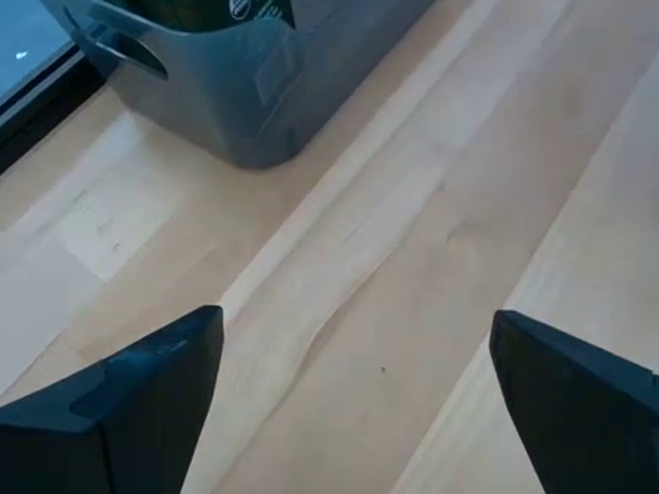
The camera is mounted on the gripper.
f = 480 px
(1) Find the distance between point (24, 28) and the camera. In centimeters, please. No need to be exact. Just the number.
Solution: 172
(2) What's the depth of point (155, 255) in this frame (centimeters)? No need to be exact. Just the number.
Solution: 21
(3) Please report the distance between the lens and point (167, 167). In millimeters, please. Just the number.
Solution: 229
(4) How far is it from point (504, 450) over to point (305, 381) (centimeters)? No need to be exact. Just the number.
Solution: 7
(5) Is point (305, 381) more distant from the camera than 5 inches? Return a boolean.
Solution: true
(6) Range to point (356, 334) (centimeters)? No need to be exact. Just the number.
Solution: 18
